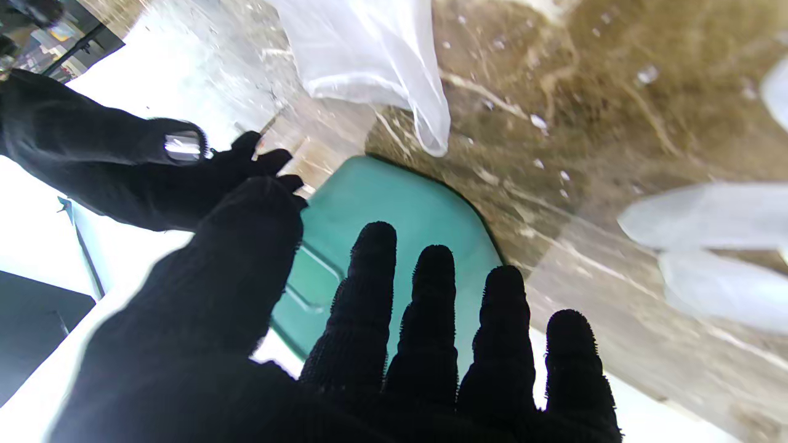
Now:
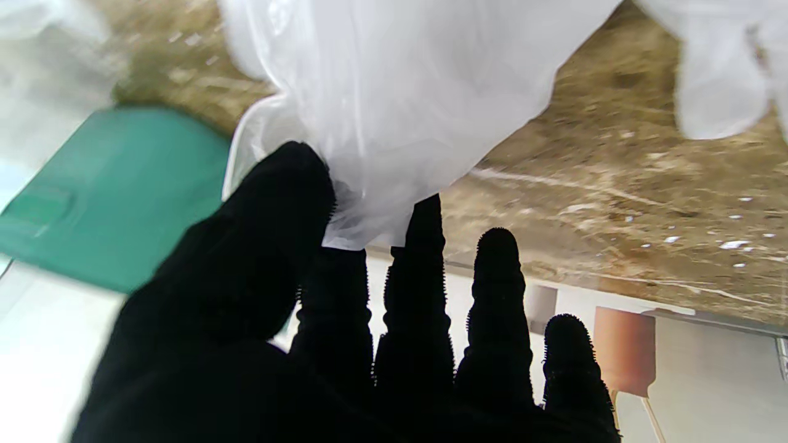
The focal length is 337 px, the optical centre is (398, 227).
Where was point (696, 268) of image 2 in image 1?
out of view
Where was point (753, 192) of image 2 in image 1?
out of view
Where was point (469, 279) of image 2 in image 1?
[651, 400]
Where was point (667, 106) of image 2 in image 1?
out of view
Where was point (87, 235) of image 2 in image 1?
hidden
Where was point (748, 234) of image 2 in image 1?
out of view
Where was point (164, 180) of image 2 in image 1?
hidden
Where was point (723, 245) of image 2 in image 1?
out of view
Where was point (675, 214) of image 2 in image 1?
out of view
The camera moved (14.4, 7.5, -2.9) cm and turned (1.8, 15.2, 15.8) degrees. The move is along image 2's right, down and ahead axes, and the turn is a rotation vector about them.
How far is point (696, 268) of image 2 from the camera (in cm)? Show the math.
Match in image 1: out of view, so can't triangulate
Estimated depth ≈ 28.3 cm
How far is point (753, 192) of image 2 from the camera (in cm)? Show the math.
Match in image 1: out of view, so can't triangulate
Estimated depth ≈ 18.0 cm
